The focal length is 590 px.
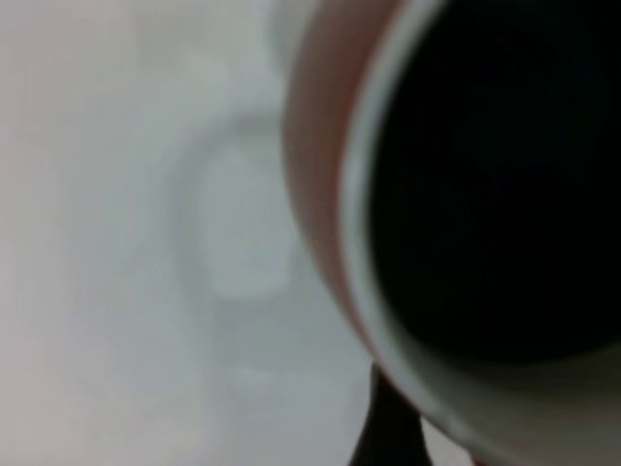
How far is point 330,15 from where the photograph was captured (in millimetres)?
160

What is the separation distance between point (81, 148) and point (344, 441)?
0.409 feet

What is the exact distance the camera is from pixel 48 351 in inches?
7.21

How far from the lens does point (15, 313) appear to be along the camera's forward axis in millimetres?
179

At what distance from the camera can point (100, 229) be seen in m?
0.174

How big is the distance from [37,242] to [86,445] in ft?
0.226

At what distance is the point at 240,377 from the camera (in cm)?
19.0

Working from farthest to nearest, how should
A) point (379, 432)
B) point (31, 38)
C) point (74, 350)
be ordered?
1. point (74, 350)
2. point (31, 38)
3. point (379, 432)

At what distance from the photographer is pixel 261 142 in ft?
0.558

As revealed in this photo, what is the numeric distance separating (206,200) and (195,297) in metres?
0.031

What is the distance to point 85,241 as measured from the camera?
0.175 metres

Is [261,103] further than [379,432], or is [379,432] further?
[261,103]

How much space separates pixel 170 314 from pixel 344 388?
0.202ft

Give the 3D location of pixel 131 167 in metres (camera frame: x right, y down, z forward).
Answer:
(-0.050, -0.020, 0.170)

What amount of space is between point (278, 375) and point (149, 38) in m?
0.108

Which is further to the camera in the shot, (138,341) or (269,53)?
(138,341)

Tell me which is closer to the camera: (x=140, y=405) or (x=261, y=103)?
(x=261, y=103)

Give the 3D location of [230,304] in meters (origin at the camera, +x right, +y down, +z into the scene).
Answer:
(-0.023, 0.021, 0.183)

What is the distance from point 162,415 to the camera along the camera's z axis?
19.2 centimetres

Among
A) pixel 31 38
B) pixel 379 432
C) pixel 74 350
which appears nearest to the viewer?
pixel 379 432

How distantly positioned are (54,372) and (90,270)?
0.036 metres

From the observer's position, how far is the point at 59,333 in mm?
182

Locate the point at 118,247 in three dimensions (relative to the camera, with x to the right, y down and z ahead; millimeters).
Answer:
(-55, 3, 176)
